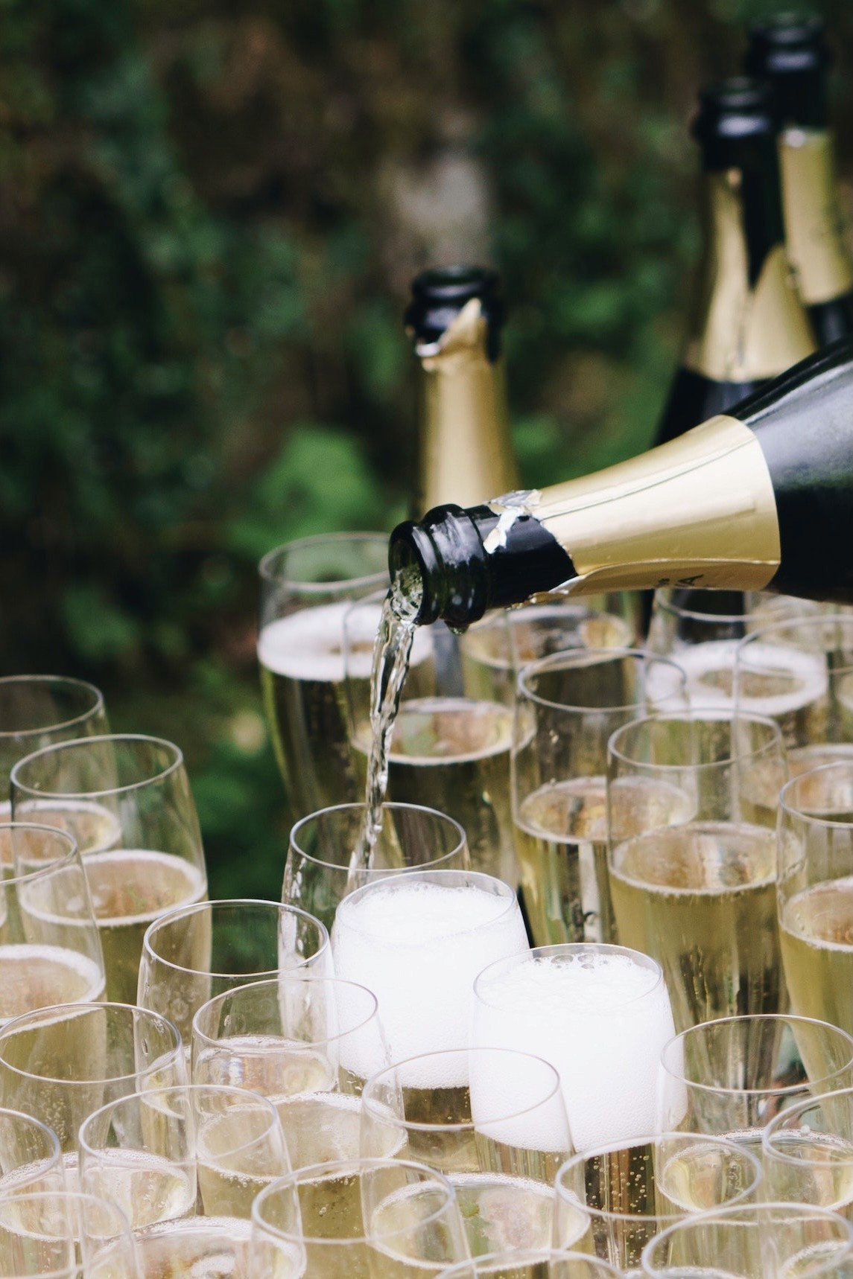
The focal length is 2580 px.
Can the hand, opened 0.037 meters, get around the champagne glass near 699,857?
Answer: No
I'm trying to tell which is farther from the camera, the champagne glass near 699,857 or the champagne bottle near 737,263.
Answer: The champagne bottle
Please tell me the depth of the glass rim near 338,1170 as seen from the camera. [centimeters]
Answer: Approx. 64.1 centimeters
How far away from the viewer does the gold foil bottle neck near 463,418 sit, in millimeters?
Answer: Approx. 967 millimeters
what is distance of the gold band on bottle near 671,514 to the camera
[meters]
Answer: Approx. 0.808 meters
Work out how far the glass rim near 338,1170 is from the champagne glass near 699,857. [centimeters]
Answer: Approx. 21.8 centimeters
